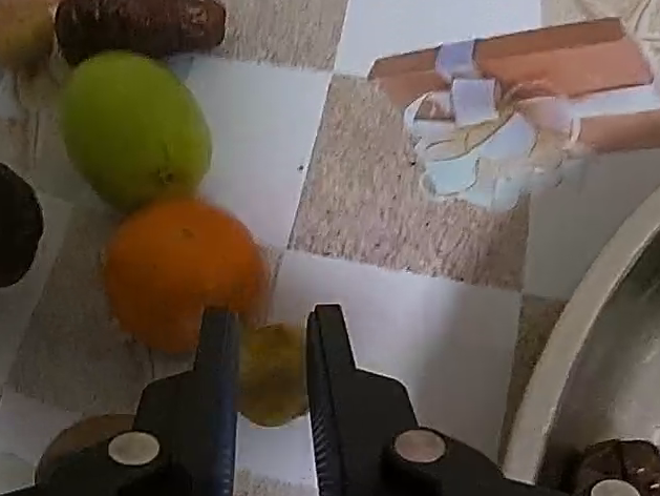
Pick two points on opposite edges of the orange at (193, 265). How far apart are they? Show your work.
True size ≈ 3.9 cm
Opposite edges: (110, 310), (251, 234)
Apparent size = √((251 - 110)² + (310 - 234)²) = 160 px
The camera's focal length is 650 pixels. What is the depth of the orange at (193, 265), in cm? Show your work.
Depth = focal length · true size / apparent size = 650 · 3.9 / 160 = 15.8 cm
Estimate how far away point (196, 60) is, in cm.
21.4
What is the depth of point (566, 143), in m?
0.179
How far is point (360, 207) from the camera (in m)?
0.180
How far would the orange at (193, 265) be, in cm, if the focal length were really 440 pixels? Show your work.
Depth = focal length · true size / apparent size = 440 · 3.9 / 160 = 10.7 cm
